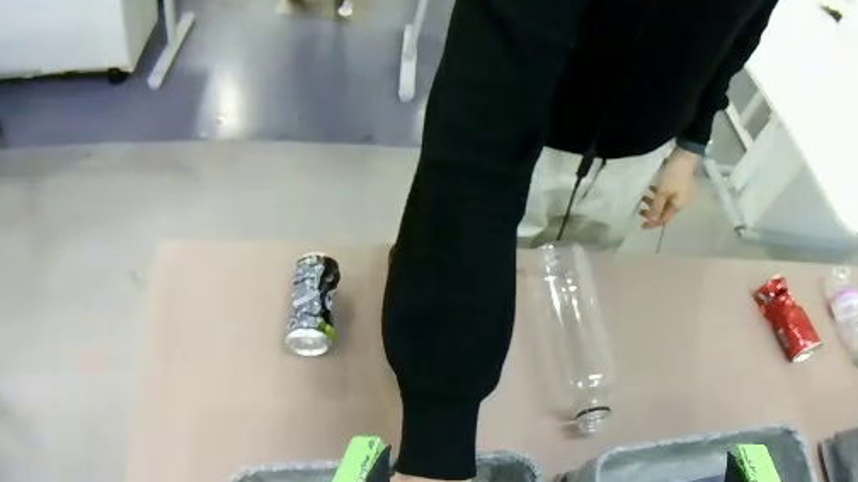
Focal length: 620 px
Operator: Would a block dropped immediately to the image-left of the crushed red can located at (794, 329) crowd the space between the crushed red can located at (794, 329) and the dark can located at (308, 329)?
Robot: Yes
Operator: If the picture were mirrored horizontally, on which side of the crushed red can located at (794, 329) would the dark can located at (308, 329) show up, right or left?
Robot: Right
